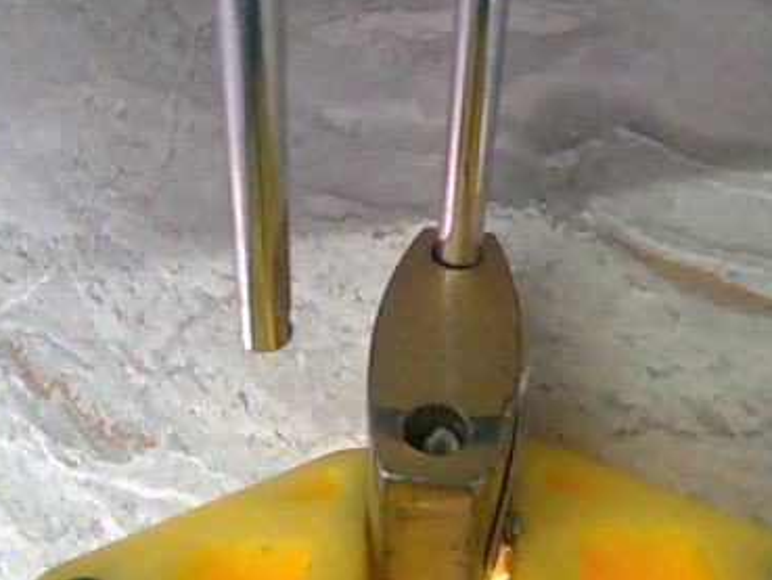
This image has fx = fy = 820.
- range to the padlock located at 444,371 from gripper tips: 29 mm
